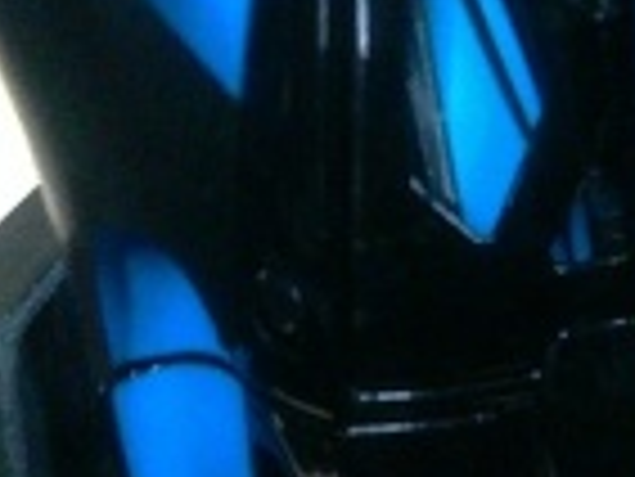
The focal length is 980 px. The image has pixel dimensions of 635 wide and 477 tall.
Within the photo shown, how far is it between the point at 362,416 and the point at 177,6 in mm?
27

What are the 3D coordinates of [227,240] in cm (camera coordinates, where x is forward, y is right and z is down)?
(5.9, -0.5, 0.0)

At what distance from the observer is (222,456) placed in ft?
0.21

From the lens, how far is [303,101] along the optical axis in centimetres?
5.4

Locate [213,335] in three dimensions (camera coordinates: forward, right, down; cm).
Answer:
(6.2, -0.6, 0.6)

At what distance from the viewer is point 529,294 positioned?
0.189 feet

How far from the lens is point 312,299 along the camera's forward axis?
0.06 meters

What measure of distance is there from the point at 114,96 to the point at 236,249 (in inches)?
0.45

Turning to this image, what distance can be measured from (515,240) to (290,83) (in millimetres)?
16

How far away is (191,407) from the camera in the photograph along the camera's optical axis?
64mm

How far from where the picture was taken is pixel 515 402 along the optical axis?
0.197ft

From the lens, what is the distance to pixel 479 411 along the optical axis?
0.198 feet

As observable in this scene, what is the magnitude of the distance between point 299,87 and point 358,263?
0.01 meters

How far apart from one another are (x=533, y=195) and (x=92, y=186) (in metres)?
0.03

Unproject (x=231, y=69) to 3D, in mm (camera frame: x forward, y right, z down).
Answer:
(53, -5, -9)

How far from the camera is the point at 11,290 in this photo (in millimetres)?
71

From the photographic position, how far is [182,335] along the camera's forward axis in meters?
0.06
